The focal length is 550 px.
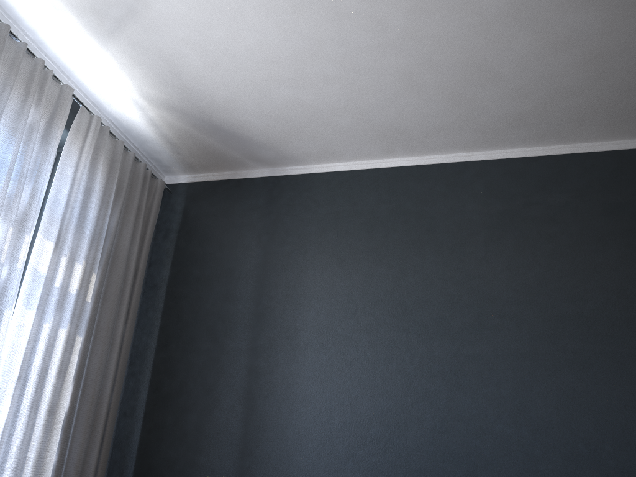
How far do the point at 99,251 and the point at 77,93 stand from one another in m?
0.97

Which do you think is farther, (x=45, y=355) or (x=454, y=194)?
(x=454, y=194)

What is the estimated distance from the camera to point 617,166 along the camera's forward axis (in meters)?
3.33

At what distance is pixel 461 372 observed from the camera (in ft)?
10.1

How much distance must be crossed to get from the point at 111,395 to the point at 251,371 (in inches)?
31.8

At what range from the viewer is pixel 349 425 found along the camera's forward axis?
311 centimetres

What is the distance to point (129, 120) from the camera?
3.51 meters

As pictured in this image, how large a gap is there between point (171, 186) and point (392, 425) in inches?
92.1

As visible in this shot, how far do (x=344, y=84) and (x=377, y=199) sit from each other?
87 cm

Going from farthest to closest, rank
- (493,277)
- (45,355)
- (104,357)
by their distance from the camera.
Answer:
(493,277), (104,357), (45,355)

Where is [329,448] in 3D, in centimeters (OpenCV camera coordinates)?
(6, 113, 309)

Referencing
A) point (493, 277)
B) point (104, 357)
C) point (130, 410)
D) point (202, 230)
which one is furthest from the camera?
point (202, 230)

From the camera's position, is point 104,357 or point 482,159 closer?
point 104,357

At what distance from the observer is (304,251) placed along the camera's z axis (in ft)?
11.9

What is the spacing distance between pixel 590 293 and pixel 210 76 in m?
2.44

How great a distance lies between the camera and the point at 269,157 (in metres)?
3.80

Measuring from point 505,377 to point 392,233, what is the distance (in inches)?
43.2

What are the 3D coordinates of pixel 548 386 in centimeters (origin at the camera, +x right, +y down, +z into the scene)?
(123, 74, 294)

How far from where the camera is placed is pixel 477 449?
2901mm

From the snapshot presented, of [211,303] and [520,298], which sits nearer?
[520,298]

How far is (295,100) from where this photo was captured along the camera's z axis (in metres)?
3.22

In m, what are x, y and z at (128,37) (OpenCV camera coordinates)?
(-0.97, -1.08, 2.83)

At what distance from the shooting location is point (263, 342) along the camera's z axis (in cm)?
344
